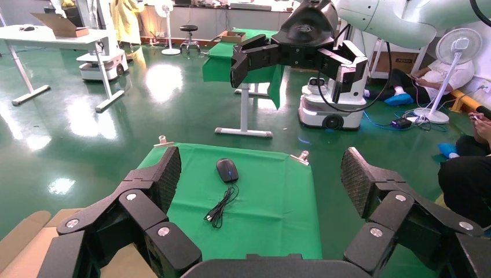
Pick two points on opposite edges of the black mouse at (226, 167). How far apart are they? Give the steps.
Real size ≈ 8.8 cm
Endpoints: (222, 158), (232, 182)
Size in pixels = √((232 - 222)² + (182 - 158)²) = 26 px
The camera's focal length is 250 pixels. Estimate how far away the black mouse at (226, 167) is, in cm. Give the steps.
Depth = focal length · real size / size in pixels = 250 · 8.8 / 26 = 84.6 cm
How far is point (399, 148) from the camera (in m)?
2.26
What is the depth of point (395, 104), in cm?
299.5
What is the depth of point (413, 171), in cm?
200.4
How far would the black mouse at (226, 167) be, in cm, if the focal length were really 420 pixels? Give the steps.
Depth = focal length · real size / size in pixels = 420 · 8.8 / 26 = 142.2 cm
